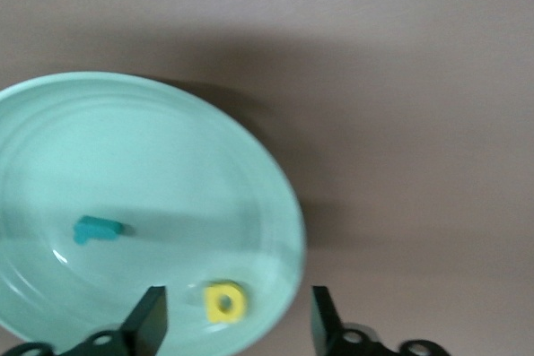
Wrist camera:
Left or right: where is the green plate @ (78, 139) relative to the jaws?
Left, no doubt.
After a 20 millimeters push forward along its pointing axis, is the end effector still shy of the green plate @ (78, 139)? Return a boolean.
True
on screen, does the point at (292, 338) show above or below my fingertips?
The point at (292, 338) appears below the fingertips in the image.
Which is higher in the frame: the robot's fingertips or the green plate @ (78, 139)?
The green plate @ (78, 139) is higher in the frame.
